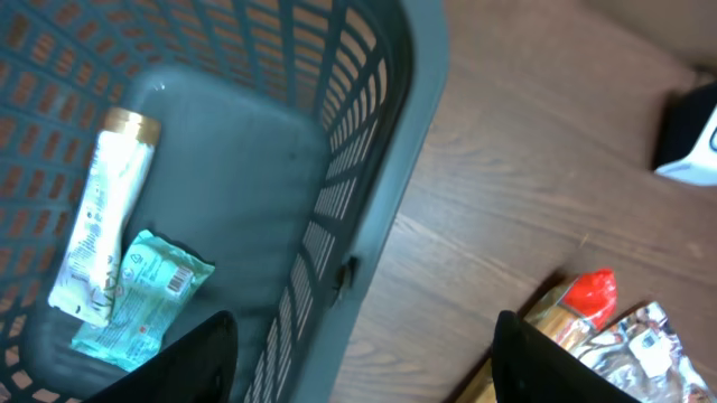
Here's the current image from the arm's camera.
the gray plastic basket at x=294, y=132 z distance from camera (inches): 16.4
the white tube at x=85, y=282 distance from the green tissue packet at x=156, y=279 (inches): 2.5
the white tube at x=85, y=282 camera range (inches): 13.9
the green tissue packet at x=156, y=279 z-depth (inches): 14.6
